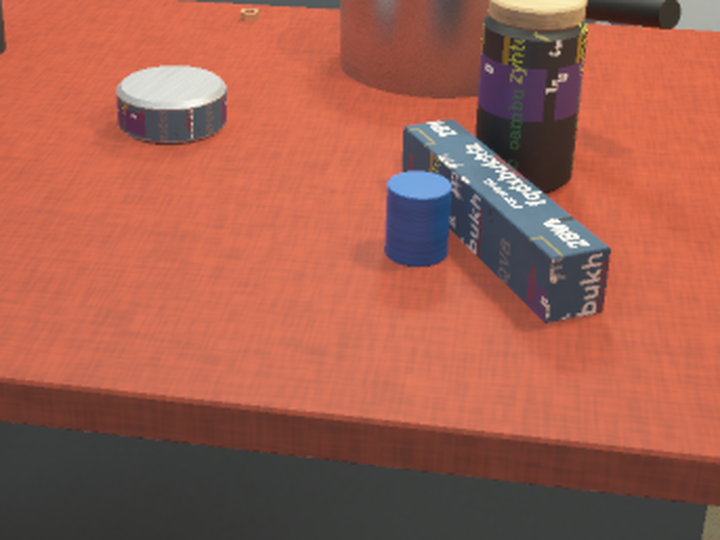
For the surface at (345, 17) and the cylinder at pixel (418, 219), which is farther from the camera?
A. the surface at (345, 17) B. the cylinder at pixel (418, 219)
A.
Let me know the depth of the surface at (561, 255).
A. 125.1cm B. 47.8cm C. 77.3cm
C.
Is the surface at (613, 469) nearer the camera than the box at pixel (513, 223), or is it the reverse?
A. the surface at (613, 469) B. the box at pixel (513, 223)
A.
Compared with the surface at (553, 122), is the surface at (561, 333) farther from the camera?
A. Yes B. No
B.
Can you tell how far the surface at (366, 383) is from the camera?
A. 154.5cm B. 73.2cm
B.
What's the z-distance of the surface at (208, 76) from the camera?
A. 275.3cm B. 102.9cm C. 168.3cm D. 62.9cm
B.
